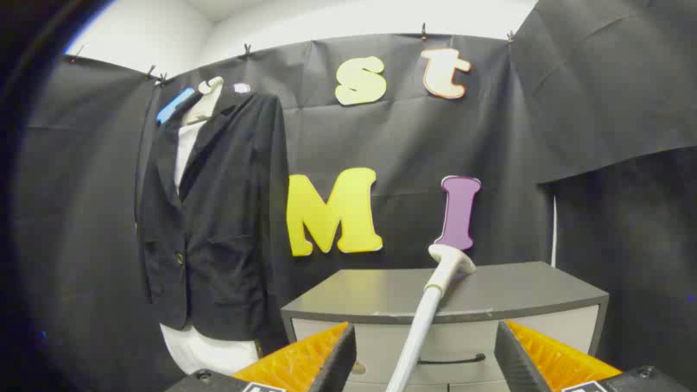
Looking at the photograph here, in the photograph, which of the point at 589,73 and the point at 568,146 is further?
the point at 568,146

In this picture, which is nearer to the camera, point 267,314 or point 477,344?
point 477,344

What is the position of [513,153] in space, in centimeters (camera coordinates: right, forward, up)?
(56.4, 84.4, 18.7)

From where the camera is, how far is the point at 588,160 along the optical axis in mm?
505

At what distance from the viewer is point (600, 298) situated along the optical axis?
270 millimetres

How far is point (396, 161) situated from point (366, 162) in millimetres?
104

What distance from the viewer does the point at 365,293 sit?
508mm

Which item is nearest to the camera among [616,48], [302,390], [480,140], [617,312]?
[302,390]

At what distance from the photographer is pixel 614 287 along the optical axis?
0.428m

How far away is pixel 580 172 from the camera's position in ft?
1.779

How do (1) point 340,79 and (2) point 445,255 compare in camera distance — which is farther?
(1) point 340,79

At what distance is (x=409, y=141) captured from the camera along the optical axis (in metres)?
0.950

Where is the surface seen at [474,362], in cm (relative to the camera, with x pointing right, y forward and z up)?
(18.4, 33.9, -31.1)

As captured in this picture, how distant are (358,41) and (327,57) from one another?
15.5 cm

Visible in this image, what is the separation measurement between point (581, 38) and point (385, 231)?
0.960 m

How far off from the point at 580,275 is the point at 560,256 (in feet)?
0.457

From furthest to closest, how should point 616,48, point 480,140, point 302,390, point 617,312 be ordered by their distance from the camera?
point 480,140 > point 617,312 > point 616,48 > point 302,390

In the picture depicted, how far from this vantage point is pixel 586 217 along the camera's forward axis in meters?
0.585

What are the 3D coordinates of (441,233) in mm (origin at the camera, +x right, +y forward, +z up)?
(327, 938, -152)

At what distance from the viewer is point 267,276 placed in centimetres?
54.0

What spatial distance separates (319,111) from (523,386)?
106.4 cm

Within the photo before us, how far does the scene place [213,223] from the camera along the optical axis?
55.1 centimetres

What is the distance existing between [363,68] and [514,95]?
0.607 metres
